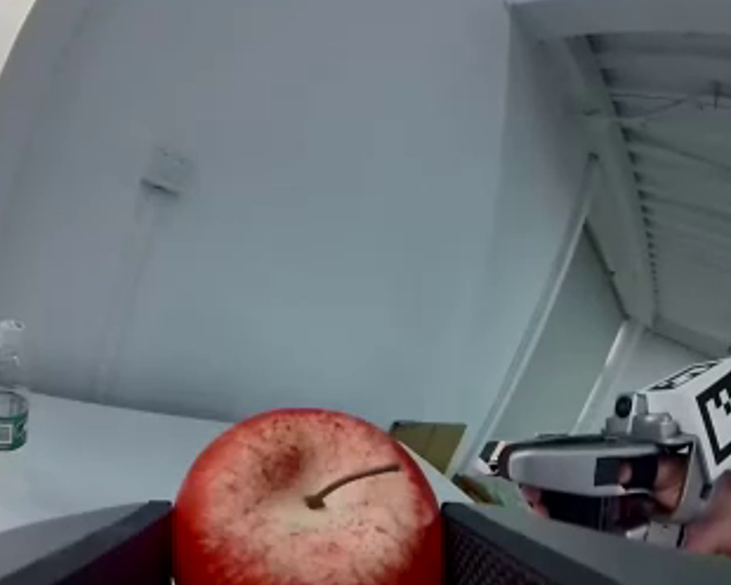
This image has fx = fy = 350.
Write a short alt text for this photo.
A robot gripper holds a red apple in front of a plain pale wall, with a bottle at the left and another gripper-like device at the right.
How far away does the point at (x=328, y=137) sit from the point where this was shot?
84.8cm
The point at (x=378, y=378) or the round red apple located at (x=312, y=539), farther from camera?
The point at (x=378, y=378)
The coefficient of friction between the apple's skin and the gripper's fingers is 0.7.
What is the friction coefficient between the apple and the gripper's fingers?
0.7
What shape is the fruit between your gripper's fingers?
Roughly round
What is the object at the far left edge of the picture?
It is a clear plastic bottle with a green label.
